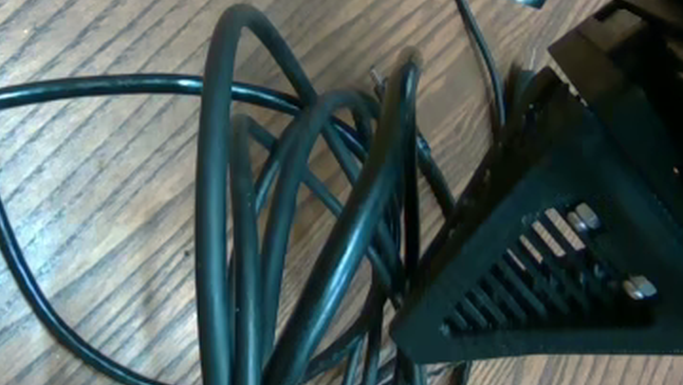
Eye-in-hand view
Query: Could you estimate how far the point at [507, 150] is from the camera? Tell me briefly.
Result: The point at [507, 150] appears at a camera distance of 165 mm.
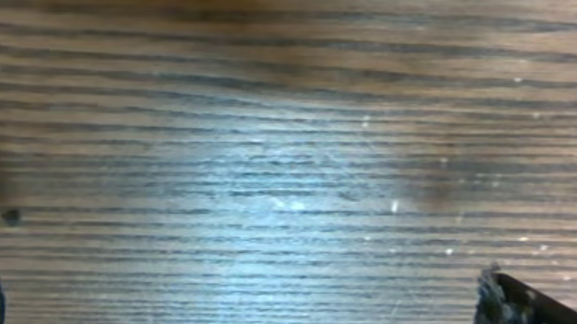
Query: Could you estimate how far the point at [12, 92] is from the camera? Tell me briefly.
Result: The point at [12, 92] appears at a camera distance of 90 mm.
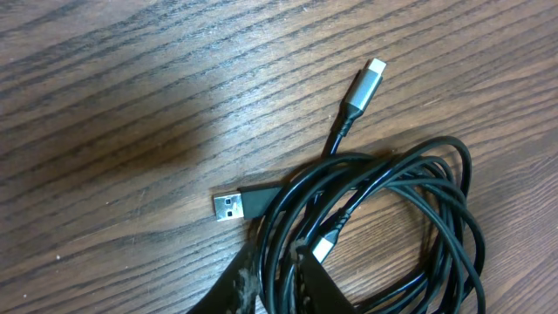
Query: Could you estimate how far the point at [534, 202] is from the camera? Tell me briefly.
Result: The point at [534, 202] appears at a camera distance of 218 mm.
